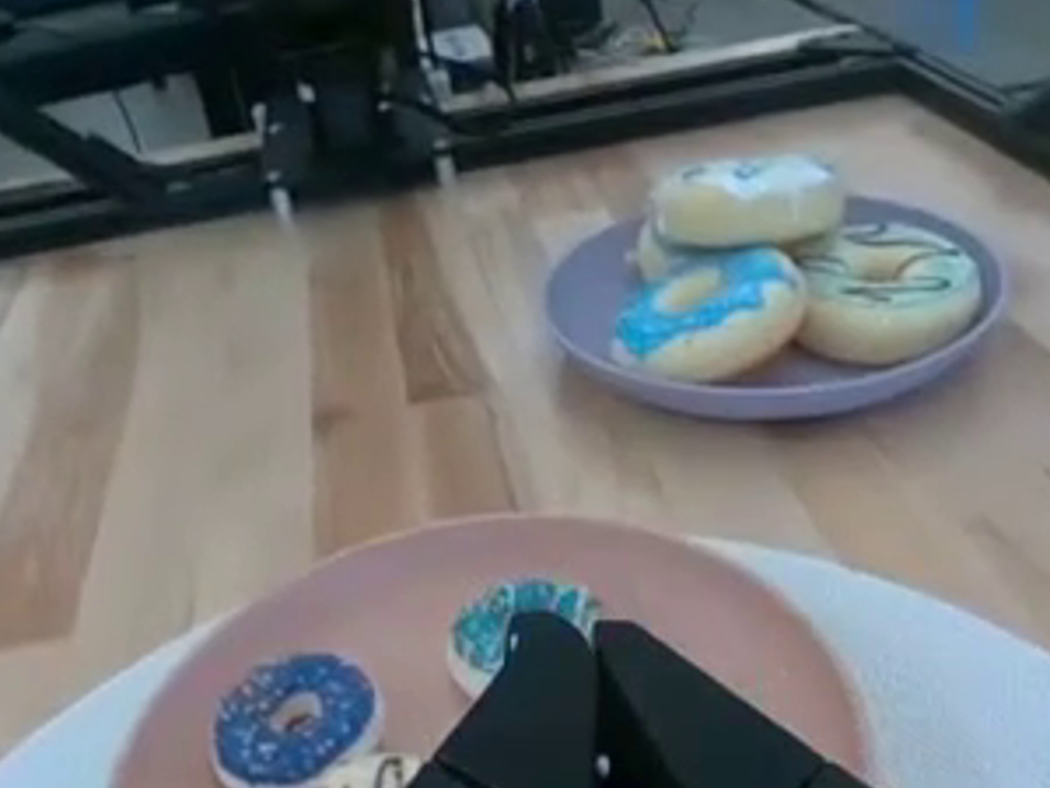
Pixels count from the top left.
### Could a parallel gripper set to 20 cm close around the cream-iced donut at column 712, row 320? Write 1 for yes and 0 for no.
1

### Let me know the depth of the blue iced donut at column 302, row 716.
around 32.2 cm

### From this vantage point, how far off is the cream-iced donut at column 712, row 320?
around 42.9 cm

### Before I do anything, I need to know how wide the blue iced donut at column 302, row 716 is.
around 4.8 cm

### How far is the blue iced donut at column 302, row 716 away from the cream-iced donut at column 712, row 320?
around 21.7 cm

